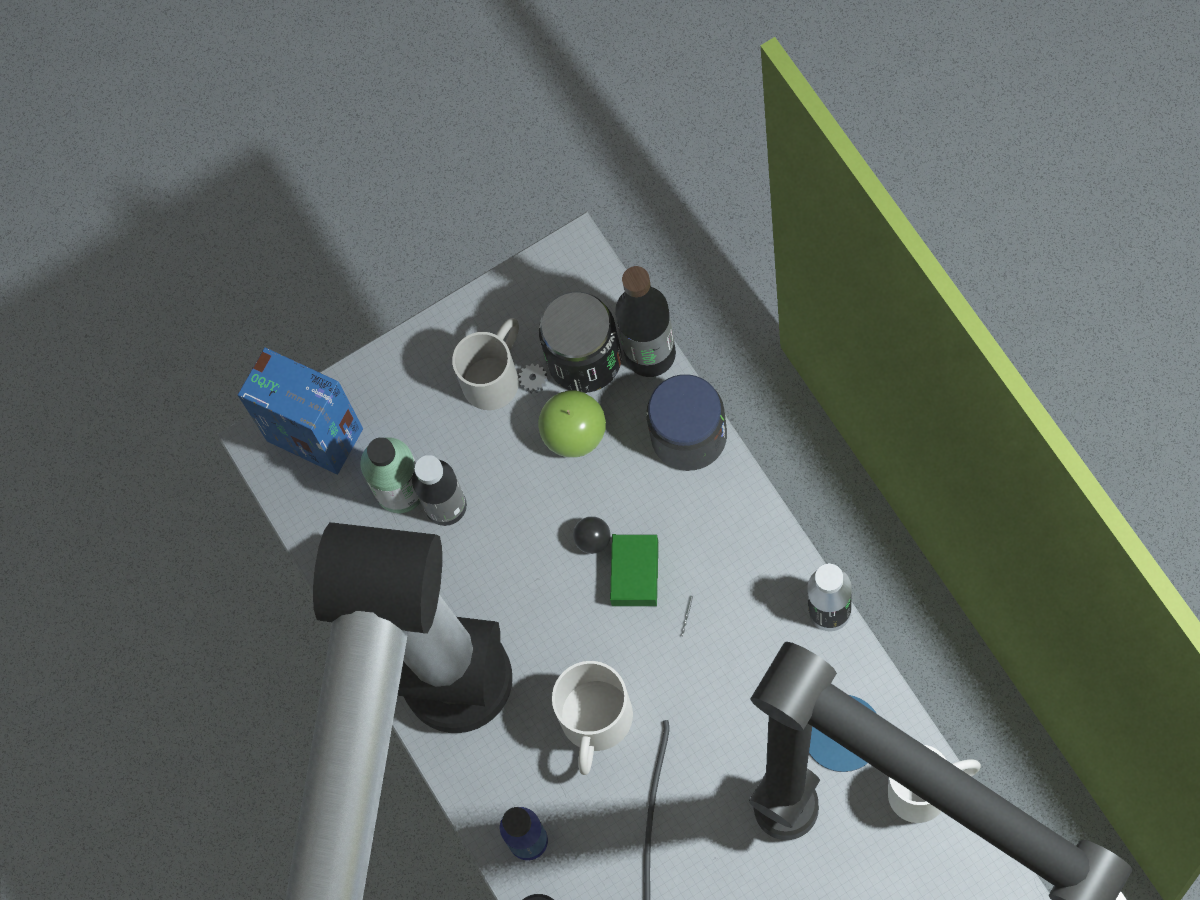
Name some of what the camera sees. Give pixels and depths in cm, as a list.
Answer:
- mug (487,367): 317.4 cm
- bottle (644,325): 301.4 cm

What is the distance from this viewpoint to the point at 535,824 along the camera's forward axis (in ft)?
9.541

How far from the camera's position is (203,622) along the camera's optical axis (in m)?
4.012

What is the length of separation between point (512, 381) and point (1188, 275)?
1.362 m

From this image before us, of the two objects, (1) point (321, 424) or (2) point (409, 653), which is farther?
(1) point (321, 424)

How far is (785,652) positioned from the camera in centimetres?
237.8

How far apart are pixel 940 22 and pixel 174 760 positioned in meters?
1.632

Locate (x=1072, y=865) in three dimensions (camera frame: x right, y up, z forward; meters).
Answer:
(0.428, -0.377, 2.450)

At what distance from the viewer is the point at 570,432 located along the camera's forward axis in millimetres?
3072

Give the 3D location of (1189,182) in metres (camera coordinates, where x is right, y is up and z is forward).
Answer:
(0.894, 0.406, 4.099)

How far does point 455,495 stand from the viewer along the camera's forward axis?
10.017ft

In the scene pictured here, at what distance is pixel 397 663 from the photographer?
8.349 ft

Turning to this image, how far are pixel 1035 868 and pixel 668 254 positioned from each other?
6.036 ft

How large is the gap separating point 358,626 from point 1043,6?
6.901 ft

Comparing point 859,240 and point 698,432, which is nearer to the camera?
point 698,432

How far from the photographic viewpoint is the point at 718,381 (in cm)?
406.3

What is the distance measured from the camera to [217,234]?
4.212 m

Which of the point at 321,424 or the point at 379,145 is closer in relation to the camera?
the point at 321,424
